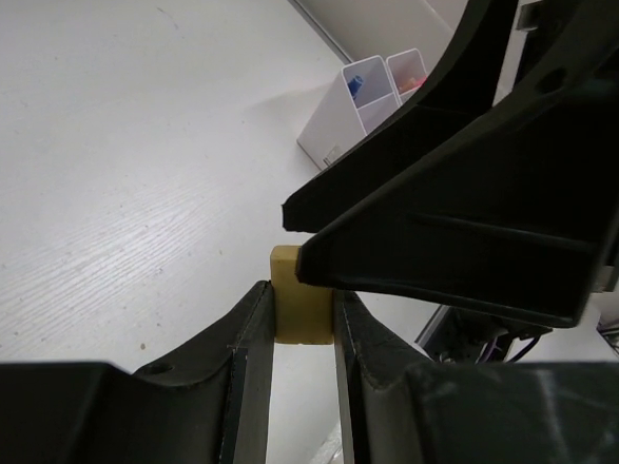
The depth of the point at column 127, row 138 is 19 inches.
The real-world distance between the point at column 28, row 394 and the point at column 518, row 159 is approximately 4 inches.
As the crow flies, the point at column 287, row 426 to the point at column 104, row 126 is 15 inches.
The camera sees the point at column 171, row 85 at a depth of 21 inches.
